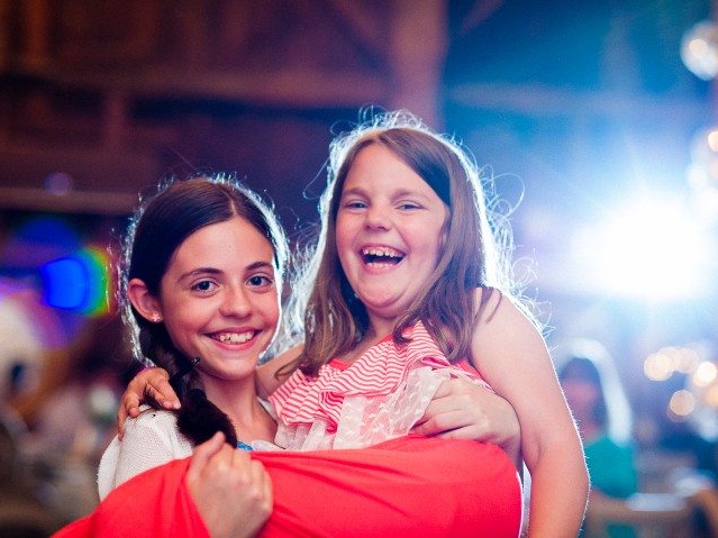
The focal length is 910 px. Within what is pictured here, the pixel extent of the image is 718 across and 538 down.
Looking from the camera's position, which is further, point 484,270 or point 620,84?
point 620,84

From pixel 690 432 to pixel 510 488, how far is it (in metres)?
6.14

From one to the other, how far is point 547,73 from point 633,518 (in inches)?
180

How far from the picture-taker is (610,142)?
7.56 m

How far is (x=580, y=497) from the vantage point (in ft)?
5.13

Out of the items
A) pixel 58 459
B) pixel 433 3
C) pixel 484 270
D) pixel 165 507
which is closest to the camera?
pixel 165 507

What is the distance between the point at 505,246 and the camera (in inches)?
85.2

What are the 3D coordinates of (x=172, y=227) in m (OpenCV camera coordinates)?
(-0.34, -0.08, 1.66)

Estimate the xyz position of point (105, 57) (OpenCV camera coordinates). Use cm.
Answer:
(-203, -169, 729)

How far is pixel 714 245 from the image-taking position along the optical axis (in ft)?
21.8

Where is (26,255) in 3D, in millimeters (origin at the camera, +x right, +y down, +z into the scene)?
(-2711, -110, 7410)

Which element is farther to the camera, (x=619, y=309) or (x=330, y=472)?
(x=619, y=309)

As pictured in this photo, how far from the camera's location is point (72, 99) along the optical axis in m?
7.35

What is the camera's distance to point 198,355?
5.50 feet

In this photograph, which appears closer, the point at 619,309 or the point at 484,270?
the point at 484,270

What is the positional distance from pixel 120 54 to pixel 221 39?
81cm

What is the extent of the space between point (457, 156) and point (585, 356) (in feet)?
9.16

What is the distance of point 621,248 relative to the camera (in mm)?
7229

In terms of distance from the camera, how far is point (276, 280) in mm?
1773

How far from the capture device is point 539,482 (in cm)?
157

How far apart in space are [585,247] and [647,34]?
1917 mm

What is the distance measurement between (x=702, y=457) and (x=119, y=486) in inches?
213

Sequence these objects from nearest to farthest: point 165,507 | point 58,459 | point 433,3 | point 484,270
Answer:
point 165,507 < point 484,270 < point 58,459 < point 433,3
